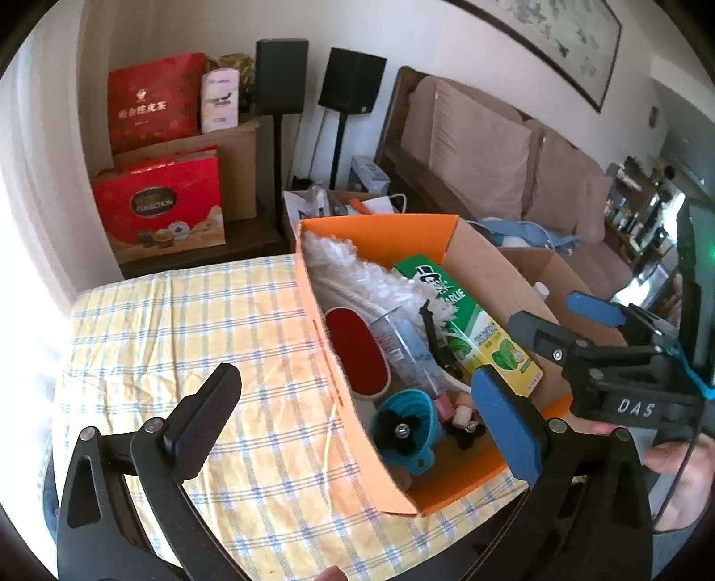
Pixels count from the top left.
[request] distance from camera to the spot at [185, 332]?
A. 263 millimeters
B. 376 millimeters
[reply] A. 263 millimeters
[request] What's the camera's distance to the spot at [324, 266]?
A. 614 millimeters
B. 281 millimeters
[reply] B. 281 millimeters
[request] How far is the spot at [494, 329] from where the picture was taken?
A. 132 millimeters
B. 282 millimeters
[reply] B. 282 millimeters
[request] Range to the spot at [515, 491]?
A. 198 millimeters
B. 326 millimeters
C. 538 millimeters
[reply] A. 198 millimeters
